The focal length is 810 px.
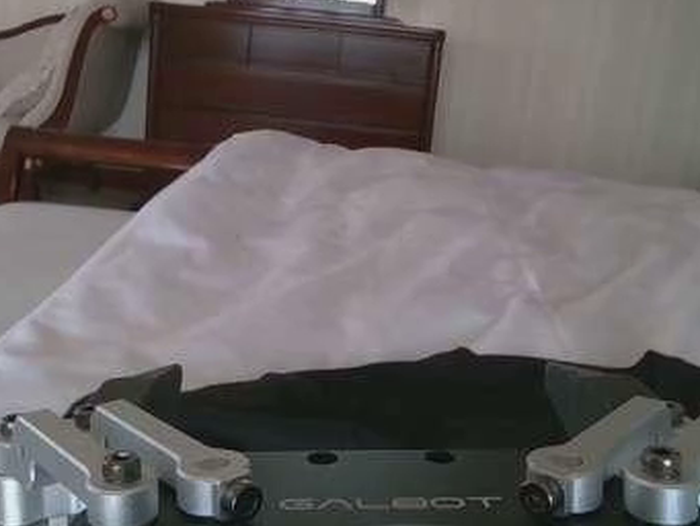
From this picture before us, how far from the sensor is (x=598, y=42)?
3.60m

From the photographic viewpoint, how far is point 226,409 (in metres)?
0.54

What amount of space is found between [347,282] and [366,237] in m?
0.21

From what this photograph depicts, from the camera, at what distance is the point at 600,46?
360.4cm

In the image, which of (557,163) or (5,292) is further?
(557,163)

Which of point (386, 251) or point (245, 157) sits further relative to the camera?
point (245, 157)

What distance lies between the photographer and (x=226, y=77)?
10.397 ft

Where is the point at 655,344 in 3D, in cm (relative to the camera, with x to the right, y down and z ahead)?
(29.6, 7.7, 80.1)

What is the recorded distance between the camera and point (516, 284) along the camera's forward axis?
0.92 metres

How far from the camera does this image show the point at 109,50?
303.7 centimetres

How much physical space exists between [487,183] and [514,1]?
7.750 ft

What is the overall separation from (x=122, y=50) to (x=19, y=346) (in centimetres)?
277.7

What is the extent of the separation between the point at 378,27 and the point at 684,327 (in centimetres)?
248.4

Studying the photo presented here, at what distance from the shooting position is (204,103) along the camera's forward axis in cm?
319.7

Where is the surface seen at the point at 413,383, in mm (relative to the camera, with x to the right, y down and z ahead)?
(50, 93, 649)

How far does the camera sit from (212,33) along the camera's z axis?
3125 millimetres

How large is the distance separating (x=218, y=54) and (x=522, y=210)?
7.061 feet

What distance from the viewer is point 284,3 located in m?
3.51

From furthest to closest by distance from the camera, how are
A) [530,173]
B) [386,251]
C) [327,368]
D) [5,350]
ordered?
1. [530,173]
2. [386,251]
3. [327,368]
4. [5,350]

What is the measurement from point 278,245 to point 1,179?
1.02 m

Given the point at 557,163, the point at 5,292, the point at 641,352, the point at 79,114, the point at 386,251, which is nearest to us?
the point at 641,352

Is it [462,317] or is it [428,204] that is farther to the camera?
[428,204]

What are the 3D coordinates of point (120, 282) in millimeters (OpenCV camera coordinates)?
(-214, 17, 749)
